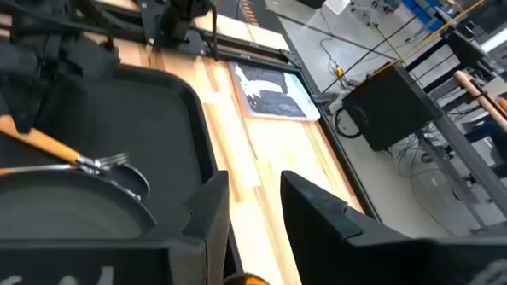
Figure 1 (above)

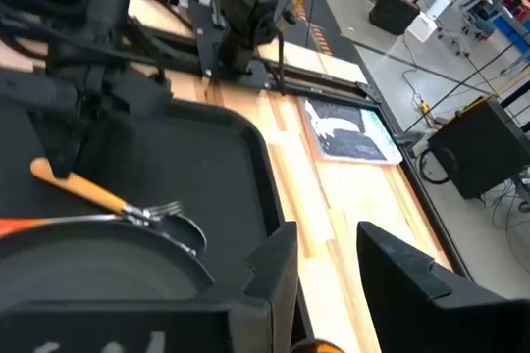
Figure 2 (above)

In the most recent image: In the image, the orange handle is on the left.
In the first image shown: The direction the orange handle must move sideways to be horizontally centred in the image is right.
